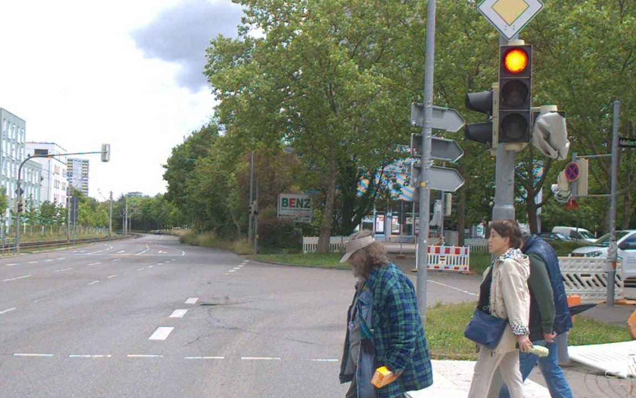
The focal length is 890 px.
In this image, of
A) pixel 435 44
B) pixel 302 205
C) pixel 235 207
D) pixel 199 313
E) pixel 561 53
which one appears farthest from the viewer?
pixel 235 207

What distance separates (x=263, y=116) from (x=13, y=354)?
32710 millimetres

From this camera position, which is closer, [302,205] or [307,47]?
[307,47]

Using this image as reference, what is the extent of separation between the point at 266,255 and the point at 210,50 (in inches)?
412

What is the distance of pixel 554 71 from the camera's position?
3499cm

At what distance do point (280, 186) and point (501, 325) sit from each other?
52.8 metres

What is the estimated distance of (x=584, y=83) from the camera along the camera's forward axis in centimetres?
3843

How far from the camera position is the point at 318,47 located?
4068cm

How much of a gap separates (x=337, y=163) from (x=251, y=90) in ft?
48.0

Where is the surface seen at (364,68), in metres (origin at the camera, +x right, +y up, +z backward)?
(2.36, 6.33, -45.97)

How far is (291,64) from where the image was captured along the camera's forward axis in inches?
1656

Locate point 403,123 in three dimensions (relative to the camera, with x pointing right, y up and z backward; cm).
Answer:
(458, 385, -4844)

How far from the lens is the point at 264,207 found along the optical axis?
5820 cm

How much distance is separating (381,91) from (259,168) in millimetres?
14406

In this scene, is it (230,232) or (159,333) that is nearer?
(159,333)

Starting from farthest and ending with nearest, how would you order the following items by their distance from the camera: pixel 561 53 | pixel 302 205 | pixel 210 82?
1. pixel 302 205
2. pixel 210 82
3. pixel 561 53

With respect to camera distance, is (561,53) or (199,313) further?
(561,53)

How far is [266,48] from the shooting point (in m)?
46.3

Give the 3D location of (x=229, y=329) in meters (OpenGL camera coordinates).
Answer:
(-1.40, -1.96, -13.96)

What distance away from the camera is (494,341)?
6532 mm

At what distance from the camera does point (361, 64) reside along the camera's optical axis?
157ft

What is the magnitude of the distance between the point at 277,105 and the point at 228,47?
146 inches

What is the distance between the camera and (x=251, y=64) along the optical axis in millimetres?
41150
